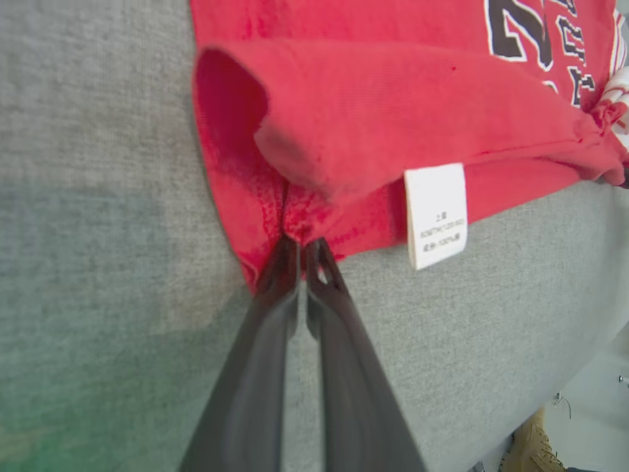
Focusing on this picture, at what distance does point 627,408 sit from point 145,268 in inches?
110.99

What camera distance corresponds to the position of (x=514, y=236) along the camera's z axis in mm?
175

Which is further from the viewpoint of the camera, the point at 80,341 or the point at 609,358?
the point at 609,358

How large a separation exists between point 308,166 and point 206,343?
5.3 cm

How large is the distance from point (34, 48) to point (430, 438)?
0.642 ft

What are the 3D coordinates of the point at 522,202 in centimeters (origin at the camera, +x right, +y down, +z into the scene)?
(11.1, -1.8, 17.5)

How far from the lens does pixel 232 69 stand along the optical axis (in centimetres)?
7.6

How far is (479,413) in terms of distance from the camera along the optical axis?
0.177 m

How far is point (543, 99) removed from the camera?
15.5 centimetres

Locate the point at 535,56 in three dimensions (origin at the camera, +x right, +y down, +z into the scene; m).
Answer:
(0.123, -0.100, 0.177)

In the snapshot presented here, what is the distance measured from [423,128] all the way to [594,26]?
0.889ft

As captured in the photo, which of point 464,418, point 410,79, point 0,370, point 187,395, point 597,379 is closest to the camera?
point 0,370

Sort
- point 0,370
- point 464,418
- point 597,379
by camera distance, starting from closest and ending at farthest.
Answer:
1. point 0,370
2. point 464,418
3. point 597,379

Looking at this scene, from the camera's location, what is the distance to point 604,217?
0.277m

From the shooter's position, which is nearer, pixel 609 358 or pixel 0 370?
pixel 0 370

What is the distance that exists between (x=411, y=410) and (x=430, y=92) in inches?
4.94

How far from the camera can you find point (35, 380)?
61 mm

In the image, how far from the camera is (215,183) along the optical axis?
0.079 metres

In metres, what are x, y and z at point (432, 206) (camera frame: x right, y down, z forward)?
(0.041, -0.011, 0.115)

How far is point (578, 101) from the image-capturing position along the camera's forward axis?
0.218 metres

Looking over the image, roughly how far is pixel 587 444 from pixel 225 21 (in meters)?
2.095

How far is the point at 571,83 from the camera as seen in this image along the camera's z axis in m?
0.211

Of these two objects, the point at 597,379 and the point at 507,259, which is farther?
the point at 597,379
